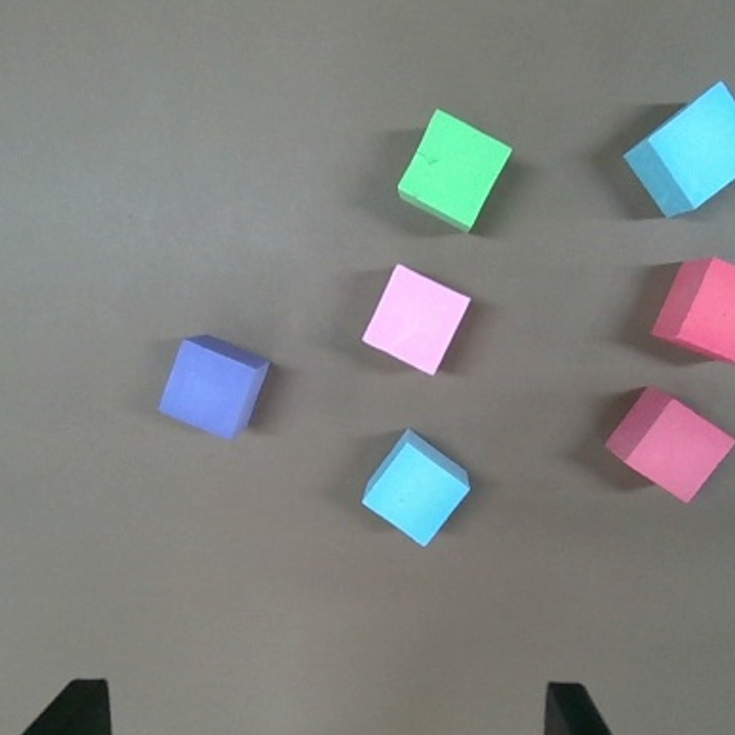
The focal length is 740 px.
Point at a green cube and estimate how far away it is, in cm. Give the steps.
Pixel: (454, 170)
Edges: (431, 212), (475, 128)
Apparent size = sqrt((475 - 431)^2 + (212 - 128)^2) = 95 px
Physical size ≈ 6.4 cm
Distance = focal length * physical size / apparent size = 740 * 6.4 / 95 = 49.9 cm
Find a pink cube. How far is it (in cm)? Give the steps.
Pixel: (419, 313)
Edges: (396, 357), (433, 282)
Apparent size = sqrt((433 - 396)^2 + (357 - 282)^2) = 84 px
Physical size ≈ 6.1 cm
Distance = focal length * physical size / apparent size = 740 * 6.1 / 84 = 53.7 cm
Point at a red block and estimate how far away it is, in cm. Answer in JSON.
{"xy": [720, 309], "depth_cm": 52.8}
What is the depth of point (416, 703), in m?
0.670
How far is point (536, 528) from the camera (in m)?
0.630
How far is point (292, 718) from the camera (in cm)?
68.0
